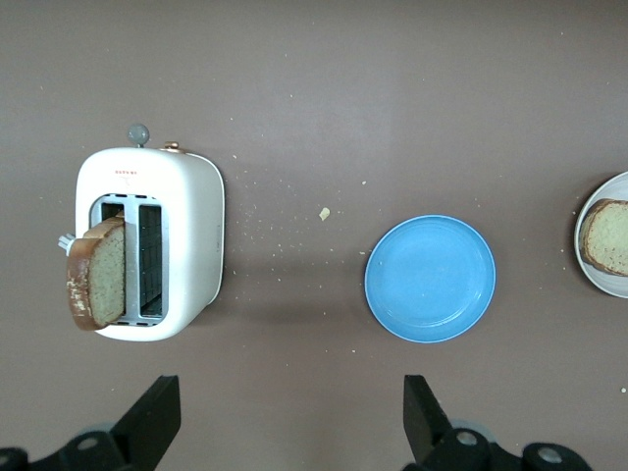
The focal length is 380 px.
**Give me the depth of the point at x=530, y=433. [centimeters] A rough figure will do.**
63 centimeters

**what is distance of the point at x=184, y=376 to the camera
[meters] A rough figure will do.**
0.61 meters

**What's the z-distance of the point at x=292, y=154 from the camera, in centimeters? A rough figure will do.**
56 centimeters

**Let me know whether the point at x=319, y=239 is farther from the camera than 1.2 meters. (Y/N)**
N

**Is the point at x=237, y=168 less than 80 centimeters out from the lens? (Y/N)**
Y

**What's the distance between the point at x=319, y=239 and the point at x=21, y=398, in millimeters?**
553 millimeters

